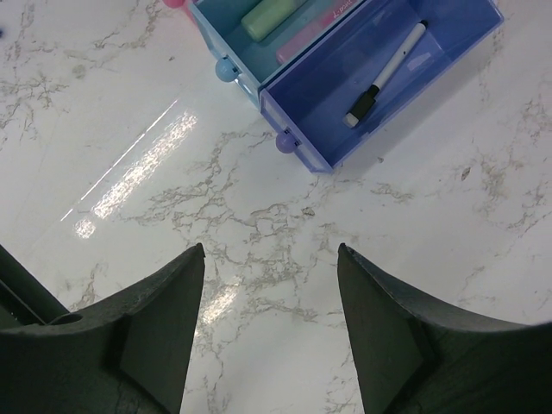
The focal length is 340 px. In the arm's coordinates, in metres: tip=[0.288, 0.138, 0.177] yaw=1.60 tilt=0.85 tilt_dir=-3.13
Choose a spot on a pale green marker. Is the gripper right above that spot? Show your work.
Pale green marker: pixel (269, 13)
Where the gripper would land: (268, 227)
Offset right in the image ≈ 0.001 m
Offset up in the image ≈ 0.182 m
Image right, in the arm's axes = (cos(yaw), sin(yaw)) = (cos(1.60), sin(1.60)) = (-0.029, 1.000)
Image up, in the arm's axes = (-sin(yaw), cos(yaw)) = (-1.000, -0.029)
Move = offset right × image right + offset up × image up = 0.001 × (-0.029, 1.000) + 0.182 × (-1.000, -0.029) = (-0.182, -0.004) m
Goal = tip + move = (0.288, 0.138) + (-0.182, -0.004) = (0.106, 0.134) m
Length of the move = √((-0.182)² + (-0.004)²) = 0.182 m
Lined up (within 0.02 m)? 0.182 ≥ 0.02, so no
